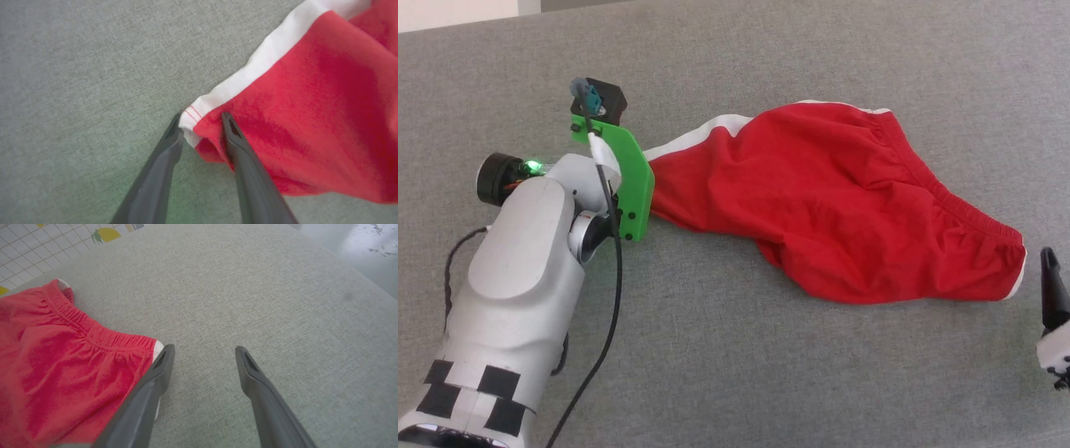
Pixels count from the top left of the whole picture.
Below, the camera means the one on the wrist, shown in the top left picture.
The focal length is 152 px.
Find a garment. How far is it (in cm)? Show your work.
Pixel: (295, 109)
Endpoints: (288, 14), (288, 195)
Apparent size = 195 − 14 = 181 px
Real size ≈ 12.2 cm
Distance from the camera = focal length × real size ÷ apparent size = 152 × 12.2 ÷ 181 = 10.2 cm
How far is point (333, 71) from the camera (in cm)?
10.2
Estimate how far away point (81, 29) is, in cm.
9.9
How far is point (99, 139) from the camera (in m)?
0.092
